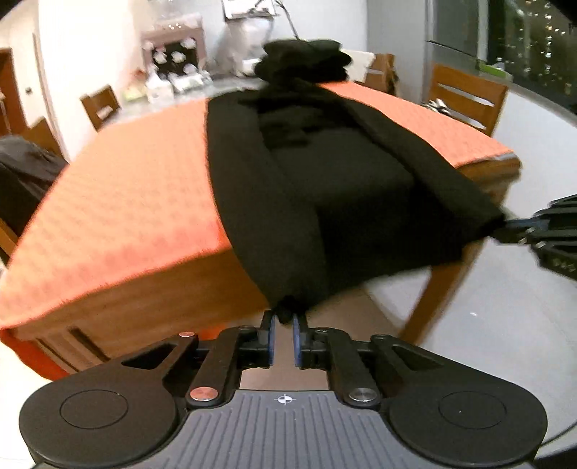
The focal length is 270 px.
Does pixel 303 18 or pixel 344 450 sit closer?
pixel 344 450

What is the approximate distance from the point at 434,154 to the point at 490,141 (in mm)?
291

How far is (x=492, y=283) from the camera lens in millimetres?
1071

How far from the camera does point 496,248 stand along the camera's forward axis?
4.095ft

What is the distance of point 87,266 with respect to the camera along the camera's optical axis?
174 mm

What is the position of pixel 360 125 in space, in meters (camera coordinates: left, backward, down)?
(-0.093, -0.313, -0.154)

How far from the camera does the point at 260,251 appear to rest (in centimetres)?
15.1

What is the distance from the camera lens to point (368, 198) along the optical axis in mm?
218

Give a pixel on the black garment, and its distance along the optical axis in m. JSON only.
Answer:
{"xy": [317, 188], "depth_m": 0.219}

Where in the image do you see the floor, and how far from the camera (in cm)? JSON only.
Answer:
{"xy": [487, 325], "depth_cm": 90.9}

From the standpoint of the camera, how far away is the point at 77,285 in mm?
163

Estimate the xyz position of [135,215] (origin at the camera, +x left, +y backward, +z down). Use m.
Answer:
(0.141, -0.219, -0.027)

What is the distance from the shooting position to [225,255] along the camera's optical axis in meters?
0.19

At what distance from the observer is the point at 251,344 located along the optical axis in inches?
3.71

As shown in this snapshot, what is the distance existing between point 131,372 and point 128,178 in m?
0.29

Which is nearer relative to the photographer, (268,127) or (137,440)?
(137,440)

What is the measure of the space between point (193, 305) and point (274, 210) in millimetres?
106

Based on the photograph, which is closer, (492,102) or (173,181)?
(173,181)

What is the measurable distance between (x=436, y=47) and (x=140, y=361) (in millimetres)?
1654
